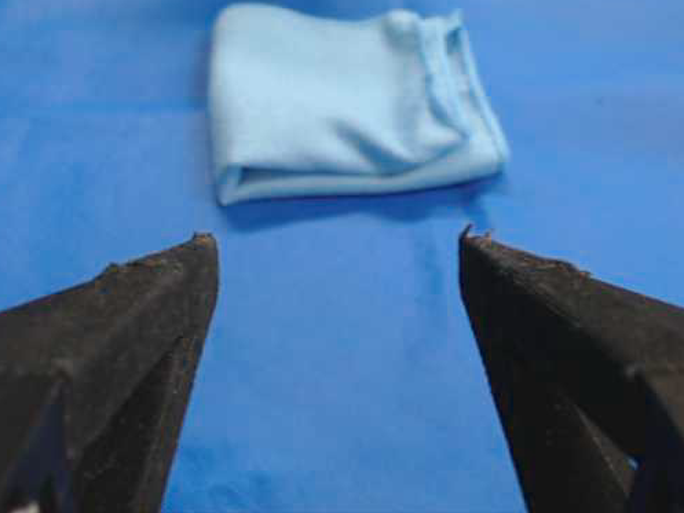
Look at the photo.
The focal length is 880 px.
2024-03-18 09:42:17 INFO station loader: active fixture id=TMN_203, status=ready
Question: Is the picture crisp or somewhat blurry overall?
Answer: Somewhat blurry

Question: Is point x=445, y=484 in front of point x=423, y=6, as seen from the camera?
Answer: yes

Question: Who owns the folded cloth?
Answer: Can't tell from the photo

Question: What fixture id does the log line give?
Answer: TMN_203

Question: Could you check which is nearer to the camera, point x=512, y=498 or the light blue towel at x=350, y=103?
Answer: The closer one is point x=512, y=498.

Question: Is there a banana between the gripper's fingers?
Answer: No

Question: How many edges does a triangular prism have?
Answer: Nine

